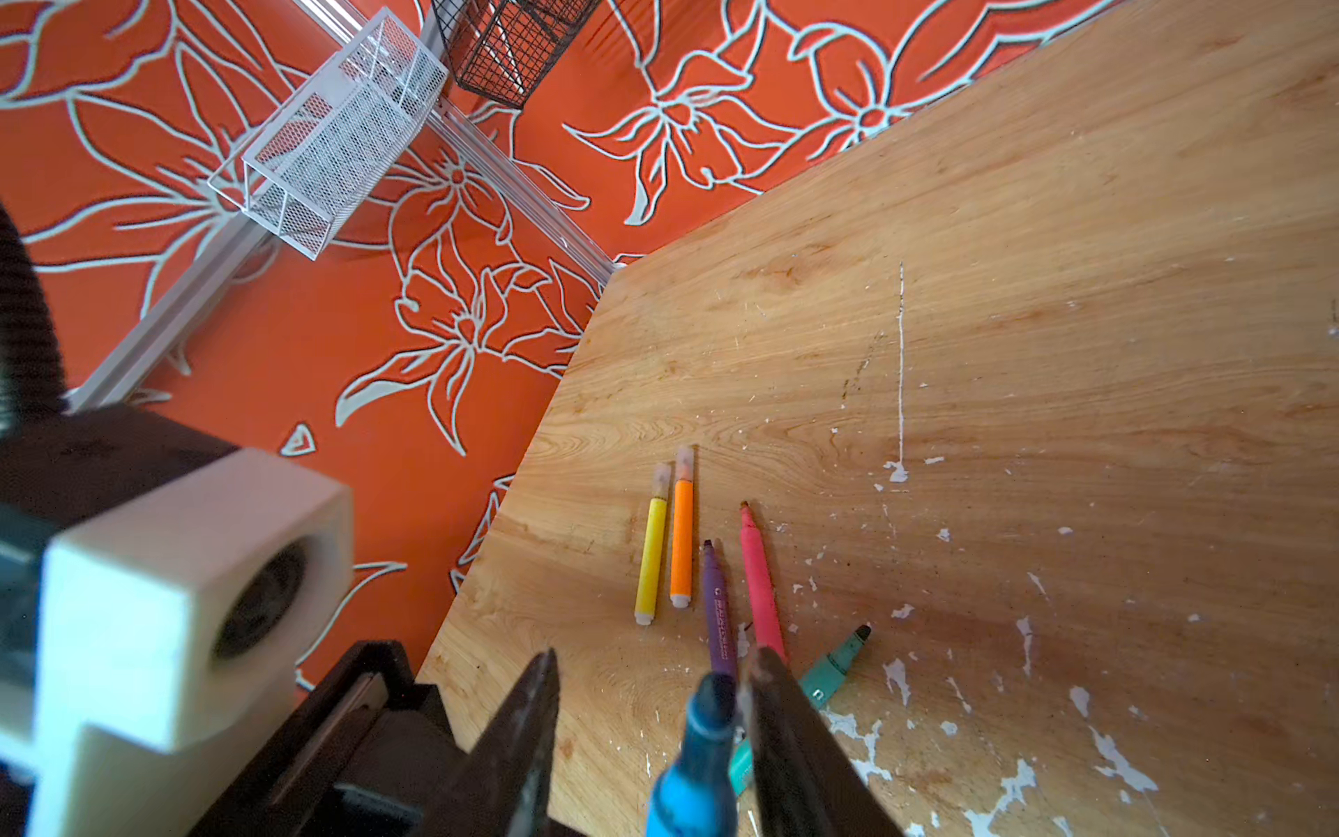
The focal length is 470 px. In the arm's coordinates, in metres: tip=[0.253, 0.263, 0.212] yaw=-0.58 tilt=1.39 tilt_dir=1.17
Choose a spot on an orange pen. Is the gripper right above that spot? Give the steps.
Orange pen: pixel (681, 543)
Where the gripper would land: (996, 817)
Error right in the picture ≈ -0.140 m
Error up in the picture ≈ 0.175 m
Picture right, in the arm's axes = (cos(yaw), sin(yaw)) = (cos(-0.58), sin(-0.58)) = (0.836, -0.548)
Picture up, in the arm's axes = (-sin(yaw), cos(yaw)) = (0.548, 0.836)
Move = error right × picture right + error up × picture up = -0.140 × (0.836, -0.548) + 0.175 × (0.548, 0.836) = (-0.021, 0.223) m
New position = tip + move = (0.253, 0.263) + (-0.021, 0.223) = (0.232, 0.486) m
Distance to move = √((-0.021)² + 0.223²) = 0.224 m
Lined up (within 0.02 m)? 0.224 ≥ 0.02, so no
